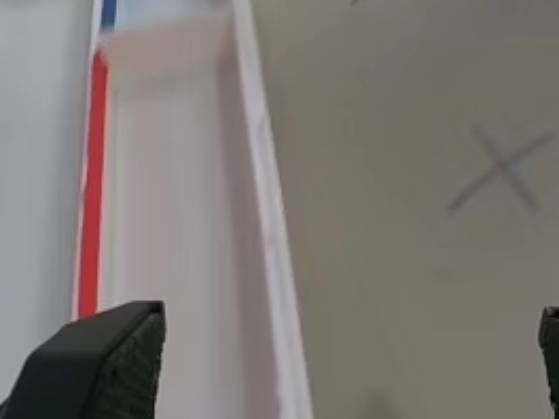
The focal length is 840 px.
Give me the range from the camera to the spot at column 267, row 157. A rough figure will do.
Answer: around 18 centimeters
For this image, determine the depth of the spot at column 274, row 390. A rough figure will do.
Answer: around 15 centimeters
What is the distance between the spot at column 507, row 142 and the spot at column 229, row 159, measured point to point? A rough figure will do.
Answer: around 6 centimeters
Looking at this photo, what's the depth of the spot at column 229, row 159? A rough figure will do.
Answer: around 20 centimeters
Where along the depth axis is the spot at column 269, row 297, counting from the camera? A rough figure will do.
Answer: around 16 centimeters
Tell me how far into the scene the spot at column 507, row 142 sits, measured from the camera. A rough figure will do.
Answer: around 19 centimeters
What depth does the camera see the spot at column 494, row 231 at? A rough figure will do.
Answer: around 17 centimeters
